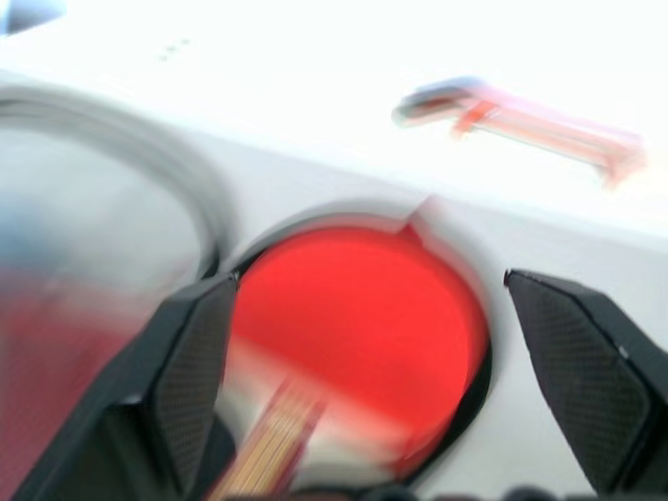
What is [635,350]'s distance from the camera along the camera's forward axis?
66 millimetres

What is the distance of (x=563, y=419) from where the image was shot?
0.271ft

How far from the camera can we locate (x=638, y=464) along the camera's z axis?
0.063 metres

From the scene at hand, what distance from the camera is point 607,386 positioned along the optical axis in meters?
0.068

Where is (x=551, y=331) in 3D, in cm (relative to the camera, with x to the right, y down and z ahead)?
(4.7, 1.7, 8.5)

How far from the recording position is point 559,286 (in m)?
0.085

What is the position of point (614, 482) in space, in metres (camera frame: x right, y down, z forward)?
(0.048, 0.039, 0.068)

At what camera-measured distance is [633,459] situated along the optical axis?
0.209 feet

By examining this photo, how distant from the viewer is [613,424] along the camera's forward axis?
6.7 cm

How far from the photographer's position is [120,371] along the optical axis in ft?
0.208

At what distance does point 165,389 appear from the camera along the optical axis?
0.211 ft

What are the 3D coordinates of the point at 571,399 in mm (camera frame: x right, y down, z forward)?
(47, 29, 79)
